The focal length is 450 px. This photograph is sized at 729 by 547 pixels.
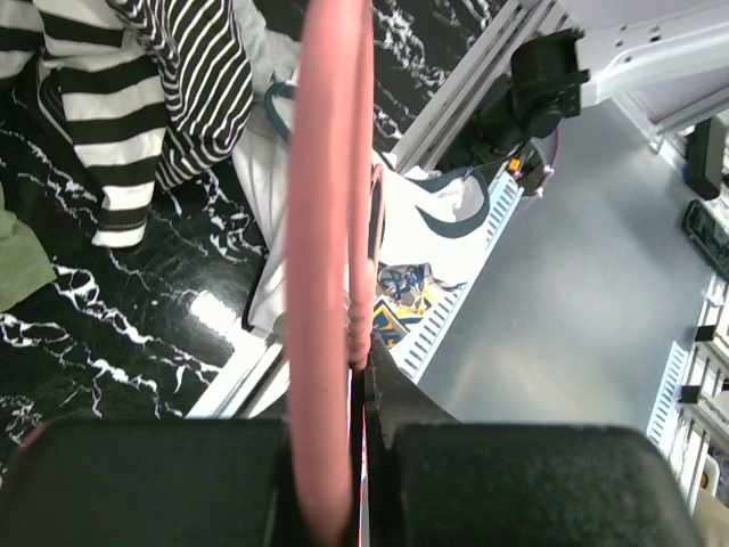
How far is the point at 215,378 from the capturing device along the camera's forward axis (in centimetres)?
39.1

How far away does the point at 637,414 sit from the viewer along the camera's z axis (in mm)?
599

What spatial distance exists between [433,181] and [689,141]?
0.633 meters

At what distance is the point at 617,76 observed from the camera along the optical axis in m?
0.427

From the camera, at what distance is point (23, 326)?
34.2 cm

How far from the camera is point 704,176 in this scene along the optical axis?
73.4cm

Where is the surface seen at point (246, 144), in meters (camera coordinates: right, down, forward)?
(-0.118, -0.132, 0.437)

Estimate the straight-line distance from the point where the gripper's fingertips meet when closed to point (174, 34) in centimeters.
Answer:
27.6

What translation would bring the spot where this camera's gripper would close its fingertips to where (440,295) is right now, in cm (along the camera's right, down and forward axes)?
(8.5, 0.1, 35.3)

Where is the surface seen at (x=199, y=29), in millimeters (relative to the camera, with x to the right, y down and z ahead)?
(-121, -180, 318)

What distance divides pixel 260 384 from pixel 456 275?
20.9cm

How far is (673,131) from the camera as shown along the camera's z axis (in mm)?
740

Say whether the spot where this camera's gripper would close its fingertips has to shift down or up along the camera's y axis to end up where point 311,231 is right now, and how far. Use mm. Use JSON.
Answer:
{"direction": "up", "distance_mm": 24}

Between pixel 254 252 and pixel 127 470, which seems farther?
pixel 254 252

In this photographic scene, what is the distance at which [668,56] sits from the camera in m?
0.408

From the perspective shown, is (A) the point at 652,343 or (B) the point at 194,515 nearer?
(B) the point at 194,515

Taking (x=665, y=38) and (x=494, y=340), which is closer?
(x=665, y=38)

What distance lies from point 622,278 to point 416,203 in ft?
1.357

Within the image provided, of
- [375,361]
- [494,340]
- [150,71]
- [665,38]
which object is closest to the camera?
[375,361]

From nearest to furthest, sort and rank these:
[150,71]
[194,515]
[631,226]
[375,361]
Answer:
[194,515] → [375,361] → [150,71] → [631,226]

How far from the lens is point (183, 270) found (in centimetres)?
39.8

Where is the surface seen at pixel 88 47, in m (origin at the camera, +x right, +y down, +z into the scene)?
(-0.198, -0.164, 0.313)

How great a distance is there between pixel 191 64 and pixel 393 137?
10.17 inches

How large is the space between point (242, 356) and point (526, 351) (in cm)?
33.7

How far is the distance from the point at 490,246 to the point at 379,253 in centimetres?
22.8

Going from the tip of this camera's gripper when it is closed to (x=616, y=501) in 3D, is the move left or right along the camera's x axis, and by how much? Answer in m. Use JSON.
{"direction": "right", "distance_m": 0.019}

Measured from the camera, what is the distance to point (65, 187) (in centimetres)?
37.2
